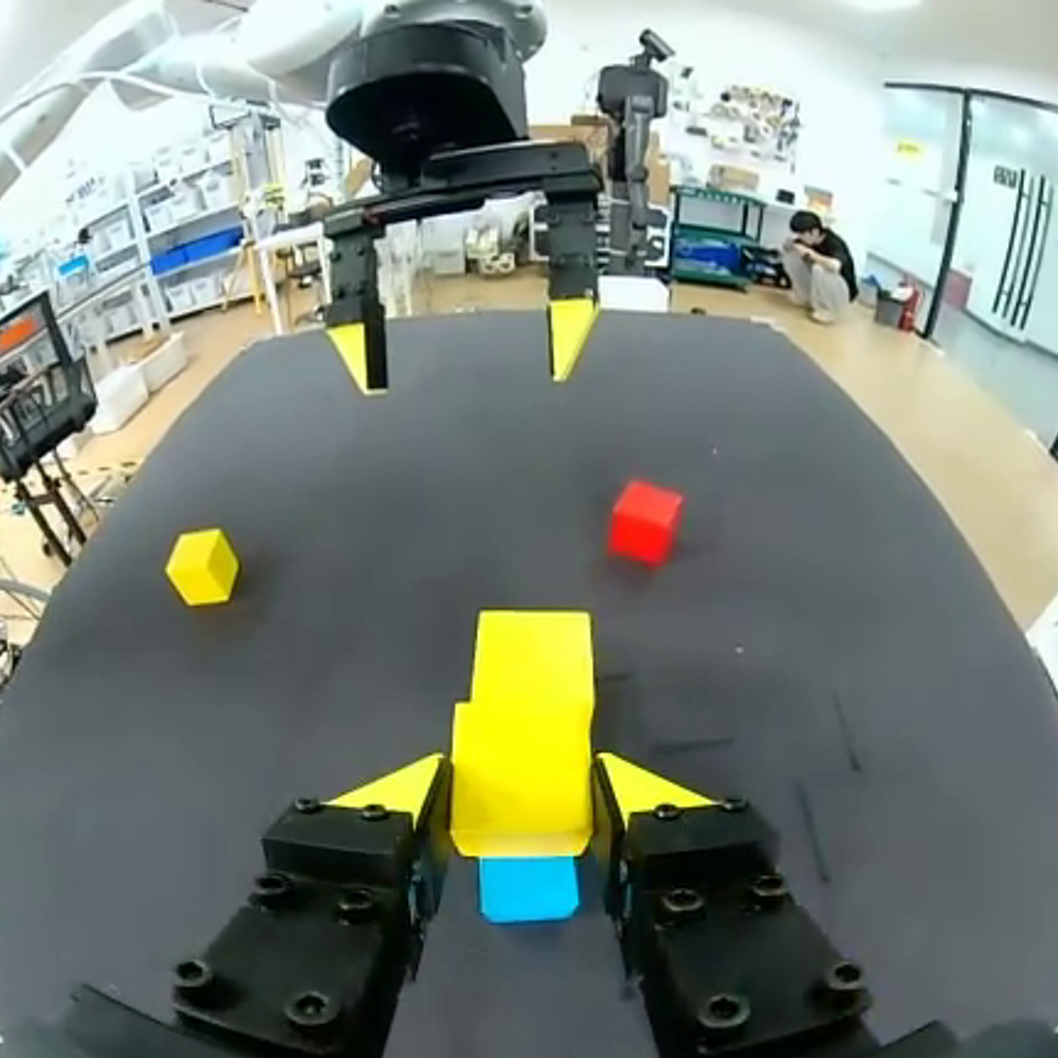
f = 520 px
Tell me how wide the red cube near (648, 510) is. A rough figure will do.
around 3 cm
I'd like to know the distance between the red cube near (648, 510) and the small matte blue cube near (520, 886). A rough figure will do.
around 19 cm
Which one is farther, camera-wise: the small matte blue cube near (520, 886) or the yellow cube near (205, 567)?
the yellow cube
